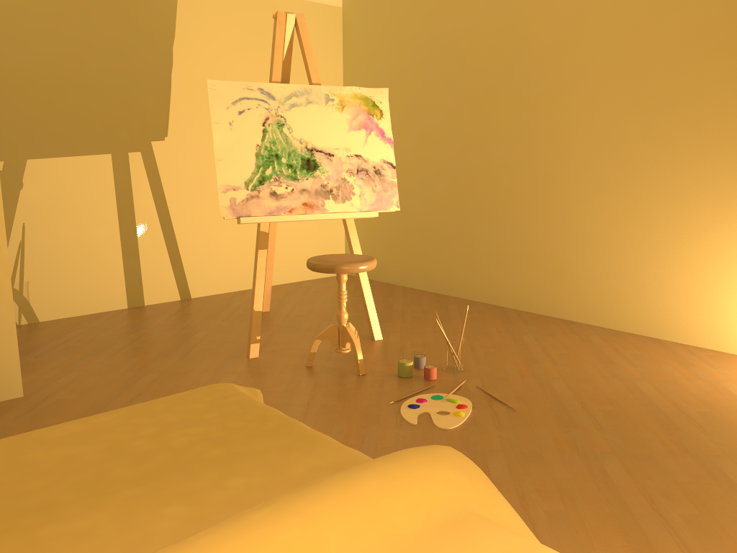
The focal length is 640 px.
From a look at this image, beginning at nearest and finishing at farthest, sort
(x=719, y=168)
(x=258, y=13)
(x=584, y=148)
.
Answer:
(x=719, y=168)
(x=584, y=148)
(x=258, y=13)

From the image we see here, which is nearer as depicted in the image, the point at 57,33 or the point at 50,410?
the point at 50,410

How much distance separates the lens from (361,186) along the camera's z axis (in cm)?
363

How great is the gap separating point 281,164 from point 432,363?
1.33m

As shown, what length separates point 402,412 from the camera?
8.62 ft

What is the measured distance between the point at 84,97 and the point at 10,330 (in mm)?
1988

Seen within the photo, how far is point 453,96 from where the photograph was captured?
15.2 ft

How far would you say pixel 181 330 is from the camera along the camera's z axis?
3927mm

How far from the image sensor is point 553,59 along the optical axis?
399cm

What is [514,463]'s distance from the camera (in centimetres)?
220

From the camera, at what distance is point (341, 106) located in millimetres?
3601

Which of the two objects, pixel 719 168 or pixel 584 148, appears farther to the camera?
pixel 584 148

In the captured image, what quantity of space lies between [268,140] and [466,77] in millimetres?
1790

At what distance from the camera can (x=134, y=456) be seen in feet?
4.39

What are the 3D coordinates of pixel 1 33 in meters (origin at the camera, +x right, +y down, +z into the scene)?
(-2.19, -1.45, 3.80)

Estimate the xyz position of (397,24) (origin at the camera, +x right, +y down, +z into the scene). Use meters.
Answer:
(0.23, -1.96, 4.95)

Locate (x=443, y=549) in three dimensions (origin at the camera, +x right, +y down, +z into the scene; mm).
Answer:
(120, 435, 1015)

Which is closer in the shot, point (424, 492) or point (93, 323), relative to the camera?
point (424, 492)

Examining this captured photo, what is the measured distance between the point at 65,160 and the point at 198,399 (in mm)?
3101

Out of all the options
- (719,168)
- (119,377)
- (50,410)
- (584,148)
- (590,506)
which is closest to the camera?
(590,506)

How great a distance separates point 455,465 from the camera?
4.05 feet

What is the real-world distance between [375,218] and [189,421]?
4030 mm

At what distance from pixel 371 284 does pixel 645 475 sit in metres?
3.40
